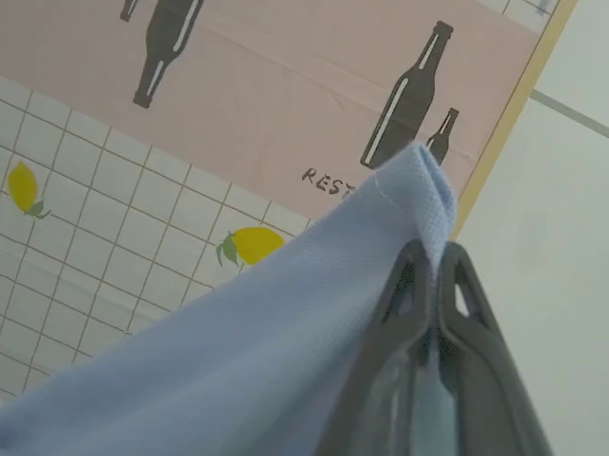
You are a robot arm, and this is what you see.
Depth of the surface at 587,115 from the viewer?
~63.7cm
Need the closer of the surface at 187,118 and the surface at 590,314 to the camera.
the surface at 187,118
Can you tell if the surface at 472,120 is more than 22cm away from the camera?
yes
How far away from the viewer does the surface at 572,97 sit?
~63.7cm
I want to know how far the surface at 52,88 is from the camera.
~60.3cm
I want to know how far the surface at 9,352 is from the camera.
~68.6cm
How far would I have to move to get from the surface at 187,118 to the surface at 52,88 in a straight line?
~15.9cm
